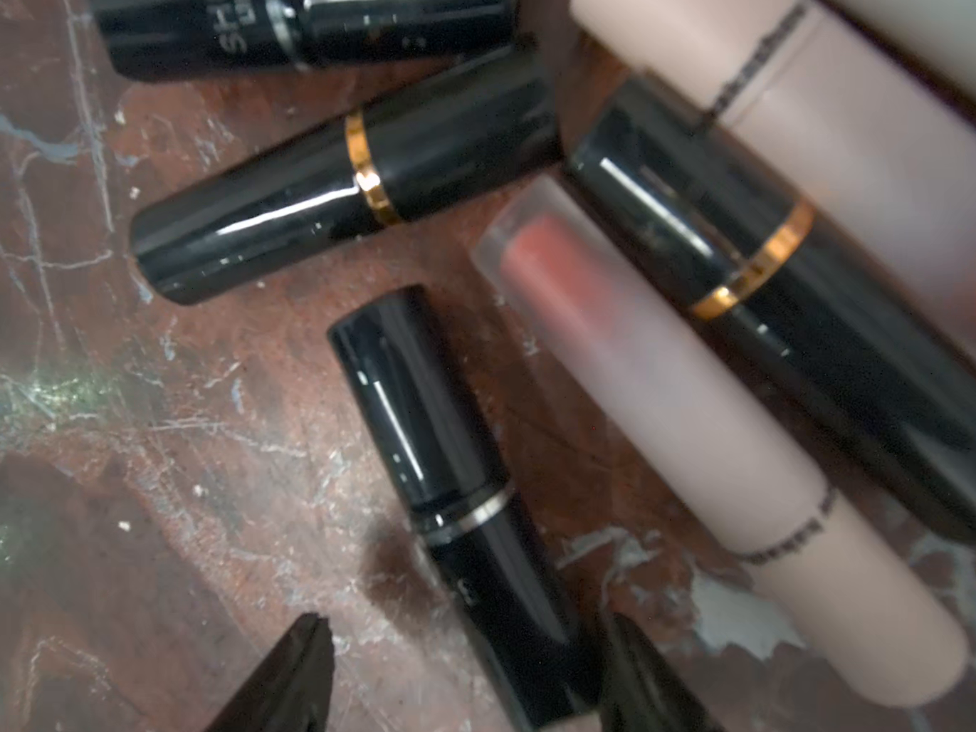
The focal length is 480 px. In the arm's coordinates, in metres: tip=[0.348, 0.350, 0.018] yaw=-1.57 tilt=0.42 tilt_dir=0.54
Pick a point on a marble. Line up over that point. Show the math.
Marble: at (88, 476)
Where the gripper would land: (462, 633)
Gap right in the picture ≈ -0.100 m
Gap up in the picture ≈ 0.019 m
Picture right, in the arm's axes = (cos(yaw), sin(yaw)) = (cos(-1.57), sin(-1.57)) = (0.001, -1.000)
Picture up, in the arm's axes = (-sin(yaw), cos(yaw)) = (1.000, 0.001)
Move = gap right × picture right + gap up × picture up = -0.100 × (0.001, -1.000) + 0.019 × (1.000, 0.001) = (0.019, 0.100) m
Goal = tip + move = (0.348, 0.350) + (0.019, 0.100) = (0.367, 0.450) m
Distance to move = √(0.019² + 0.100²) = 0.102 m
Already lined up (within 0.02 m)? 0.102 ≥ 0.02, so no
